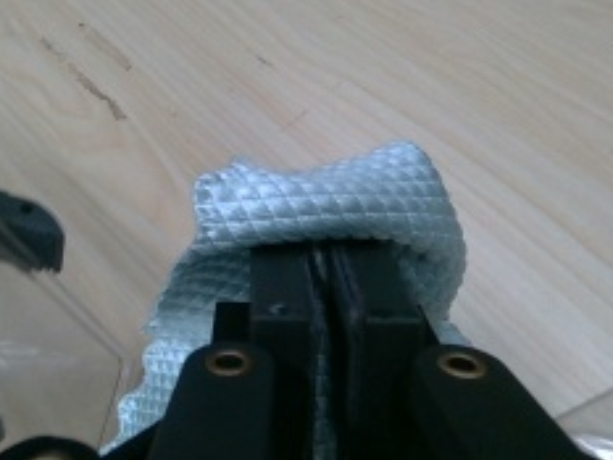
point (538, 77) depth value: 31 centimetres.
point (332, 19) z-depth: 34 centimetres.
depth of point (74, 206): 28 centimetres.
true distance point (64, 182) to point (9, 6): 16 centimetres.
